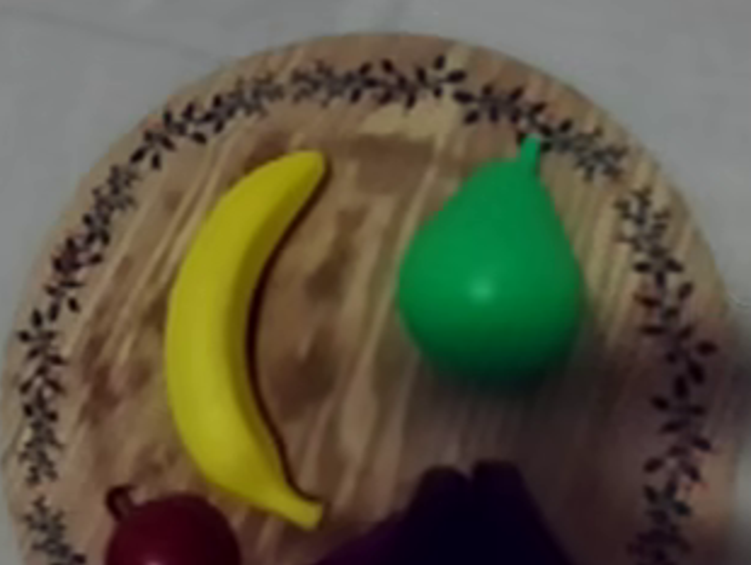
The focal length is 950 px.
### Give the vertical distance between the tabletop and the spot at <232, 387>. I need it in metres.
Roughly 0.030 m.

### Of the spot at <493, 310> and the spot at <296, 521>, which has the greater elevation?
The spot at <493, 310>.

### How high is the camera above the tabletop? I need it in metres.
Roughly 0.350 m.

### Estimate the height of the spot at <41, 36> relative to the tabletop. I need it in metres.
Roughly 0.000 m.

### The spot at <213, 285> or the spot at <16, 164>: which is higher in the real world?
The spot at <213, 285>.

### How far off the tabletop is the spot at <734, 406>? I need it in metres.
Roughly 0.017 m.

